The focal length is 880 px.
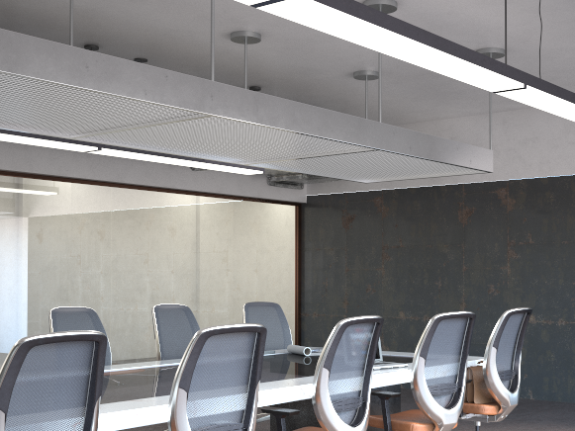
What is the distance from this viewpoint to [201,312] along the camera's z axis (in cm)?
1079

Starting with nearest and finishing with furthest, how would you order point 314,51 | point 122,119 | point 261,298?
point 122,119
point 314,51
point 261,298

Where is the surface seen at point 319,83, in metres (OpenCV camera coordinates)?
(0.32, -1.33, 8.93)

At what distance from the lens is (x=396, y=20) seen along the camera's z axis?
13.1 feet

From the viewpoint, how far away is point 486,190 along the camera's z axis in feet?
33.8

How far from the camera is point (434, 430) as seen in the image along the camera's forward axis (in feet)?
17.8

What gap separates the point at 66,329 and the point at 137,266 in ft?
11.8

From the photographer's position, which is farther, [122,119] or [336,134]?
[336,134]

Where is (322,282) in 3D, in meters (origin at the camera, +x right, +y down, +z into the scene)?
(0.47, 0.91, 11.91)

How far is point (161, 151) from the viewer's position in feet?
21.4

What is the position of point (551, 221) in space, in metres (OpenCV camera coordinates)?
(2.98, 0.07, 9.72)

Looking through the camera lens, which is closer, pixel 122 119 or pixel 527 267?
pixel 122 119

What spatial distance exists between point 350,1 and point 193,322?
13.9ft

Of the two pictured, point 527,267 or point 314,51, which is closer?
point 314,51

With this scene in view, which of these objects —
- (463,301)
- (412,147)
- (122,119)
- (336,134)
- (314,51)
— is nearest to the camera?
(122,119)

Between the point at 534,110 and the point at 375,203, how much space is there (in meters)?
2.45

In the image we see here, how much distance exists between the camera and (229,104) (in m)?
5.14

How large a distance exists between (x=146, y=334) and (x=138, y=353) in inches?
9.5

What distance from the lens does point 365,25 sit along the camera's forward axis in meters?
3.80

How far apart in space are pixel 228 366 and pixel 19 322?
216 inches

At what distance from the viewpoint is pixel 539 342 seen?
9.73 metres

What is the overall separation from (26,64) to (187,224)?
6563 mm

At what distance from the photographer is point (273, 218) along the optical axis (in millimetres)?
11843
